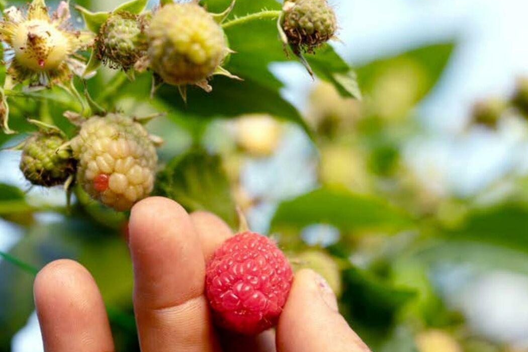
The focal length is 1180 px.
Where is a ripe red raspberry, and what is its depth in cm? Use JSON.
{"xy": [248, 283], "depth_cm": 24.3}
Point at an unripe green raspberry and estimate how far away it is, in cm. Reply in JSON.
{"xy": [114, 160], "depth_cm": 23.0}
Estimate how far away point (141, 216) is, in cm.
23.4
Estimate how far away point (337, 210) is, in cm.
28.4
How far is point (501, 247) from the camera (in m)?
0.332
